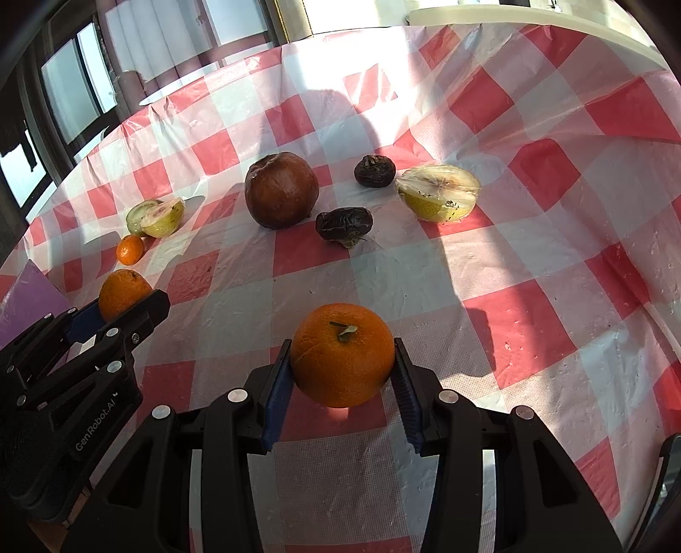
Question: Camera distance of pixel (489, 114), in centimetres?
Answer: around 17.3 centimetres

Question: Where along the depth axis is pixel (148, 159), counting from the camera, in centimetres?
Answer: around 26.7 centimetres

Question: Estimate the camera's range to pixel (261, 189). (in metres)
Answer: around 0.185 metres

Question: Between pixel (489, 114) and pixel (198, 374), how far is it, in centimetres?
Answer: around 31.0 centimetres

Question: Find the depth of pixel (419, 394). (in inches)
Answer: around 3.1 inches

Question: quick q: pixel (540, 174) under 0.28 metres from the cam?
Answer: yep

